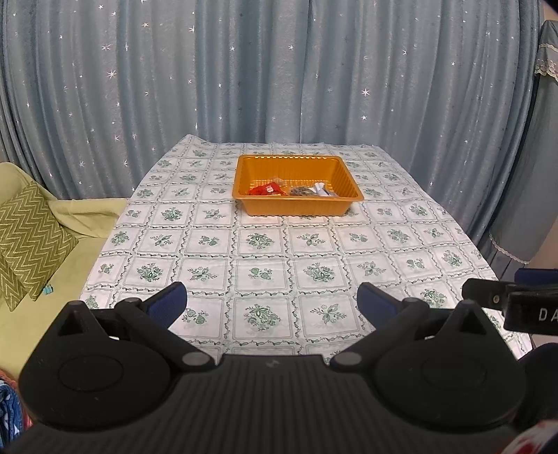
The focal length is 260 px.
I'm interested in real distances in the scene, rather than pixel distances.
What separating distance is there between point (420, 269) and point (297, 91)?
0.711 m

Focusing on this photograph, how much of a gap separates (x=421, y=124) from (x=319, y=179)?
0.691 m

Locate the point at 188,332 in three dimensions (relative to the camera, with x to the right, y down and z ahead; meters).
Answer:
(-0.122, 0.163, 0.341)

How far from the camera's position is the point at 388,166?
2.624 feet

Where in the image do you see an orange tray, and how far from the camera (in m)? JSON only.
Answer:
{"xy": [296, 209], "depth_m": 0.552}

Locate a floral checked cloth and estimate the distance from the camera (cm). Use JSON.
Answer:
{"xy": [265, 244], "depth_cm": 50.2}

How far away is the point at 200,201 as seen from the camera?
608 mm

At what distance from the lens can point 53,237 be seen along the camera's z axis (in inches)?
32.35

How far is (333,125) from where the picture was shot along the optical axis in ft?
3.207

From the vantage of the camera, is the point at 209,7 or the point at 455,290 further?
the point at 209,7

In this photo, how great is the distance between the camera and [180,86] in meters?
0.817

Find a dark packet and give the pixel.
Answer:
(302, 190)

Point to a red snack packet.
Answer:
(265, 189)

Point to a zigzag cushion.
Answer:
[28,241]

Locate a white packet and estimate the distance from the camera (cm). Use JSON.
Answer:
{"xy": [323, 189], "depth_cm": 62.0}

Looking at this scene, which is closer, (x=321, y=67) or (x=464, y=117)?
(x=321, y=67)

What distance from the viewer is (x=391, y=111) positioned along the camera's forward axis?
950 millimetres

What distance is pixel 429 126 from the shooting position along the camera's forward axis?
0.952 meters

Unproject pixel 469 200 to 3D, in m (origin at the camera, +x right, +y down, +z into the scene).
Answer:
(1.142, -0.113, 1.182)

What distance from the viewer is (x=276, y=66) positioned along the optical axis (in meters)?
0.779

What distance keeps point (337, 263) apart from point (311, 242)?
7.1 centimetres

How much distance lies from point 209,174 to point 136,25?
64.8 centimetres

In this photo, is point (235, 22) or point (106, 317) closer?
point (106, 317)
